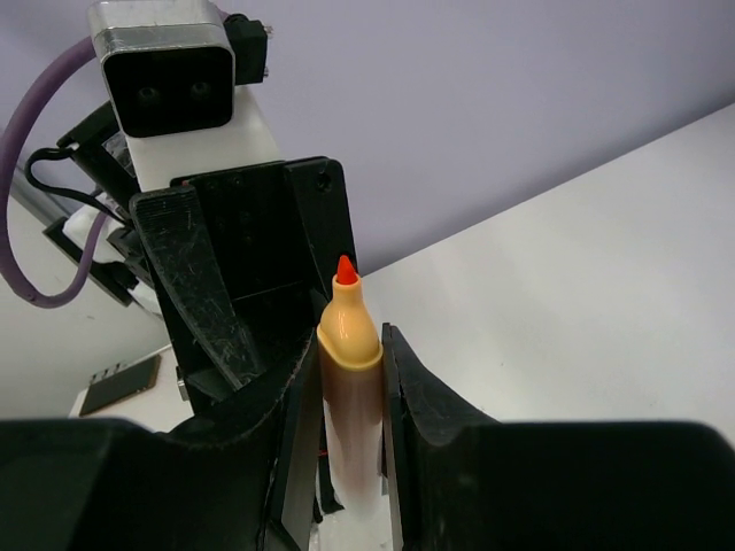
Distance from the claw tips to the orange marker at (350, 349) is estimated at 0.028 m.
